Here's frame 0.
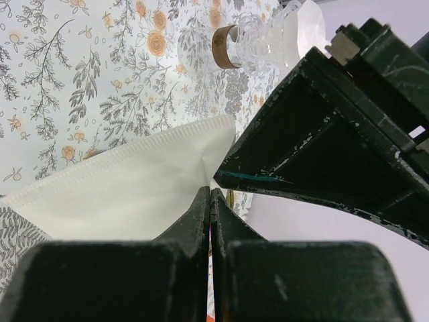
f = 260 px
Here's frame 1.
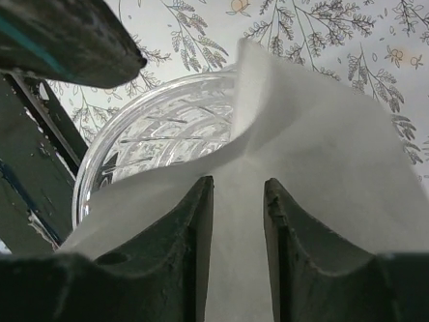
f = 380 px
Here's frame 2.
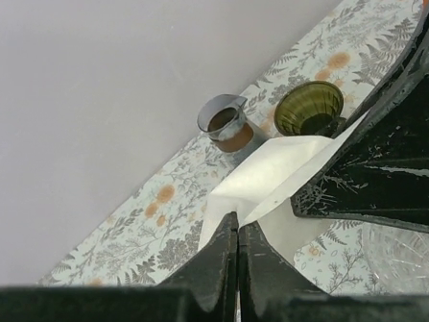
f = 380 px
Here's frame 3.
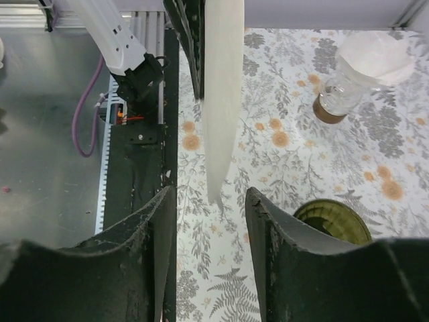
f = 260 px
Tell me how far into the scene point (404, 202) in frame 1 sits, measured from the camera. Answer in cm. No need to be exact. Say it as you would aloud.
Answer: thirty-two centimetres
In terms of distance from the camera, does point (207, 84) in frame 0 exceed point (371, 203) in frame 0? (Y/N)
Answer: Y
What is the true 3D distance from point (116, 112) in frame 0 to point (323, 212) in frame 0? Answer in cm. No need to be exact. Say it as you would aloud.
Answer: fifty-seven centimetres
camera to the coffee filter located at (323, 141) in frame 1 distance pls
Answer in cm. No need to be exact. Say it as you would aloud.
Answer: thirty-one centimetres
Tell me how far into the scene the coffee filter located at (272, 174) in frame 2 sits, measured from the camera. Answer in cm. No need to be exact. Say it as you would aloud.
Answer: sixteen centimetres
